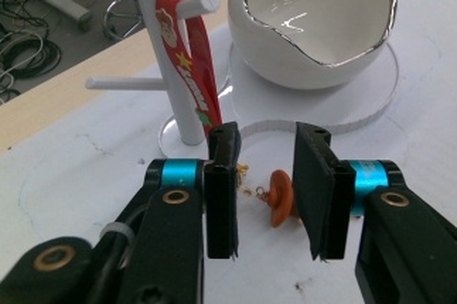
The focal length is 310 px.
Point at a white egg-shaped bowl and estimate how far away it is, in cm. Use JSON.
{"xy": [311, 12], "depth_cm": 29.3}
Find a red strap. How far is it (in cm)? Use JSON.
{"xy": [193, 67], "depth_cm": 15.2}
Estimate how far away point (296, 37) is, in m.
0.289
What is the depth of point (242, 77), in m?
0.293
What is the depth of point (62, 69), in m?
1.242
